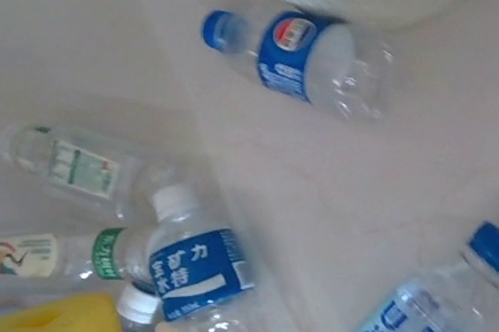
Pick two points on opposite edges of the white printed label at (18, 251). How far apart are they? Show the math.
True size ~ 2.9 cm
Opposite edges: (18, 236), (18, 275)
Size in pixels = 275 - 236 = 39 px
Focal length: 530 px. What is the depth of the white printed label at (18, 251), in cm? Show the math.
Depth = focal length * true size / size in pixels = 530 * 2.9 / 39 = 39.4 cm
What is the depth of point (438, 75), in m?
0.36
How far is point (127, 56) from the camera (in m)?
0.46
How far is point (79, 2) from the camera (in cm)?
49.3
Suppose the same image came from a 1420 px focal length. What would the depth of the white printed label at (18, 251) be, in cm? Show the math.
Depth = focal length * true size / size in pixels = 1420 * 2.9 / 39 = 105.6 cm
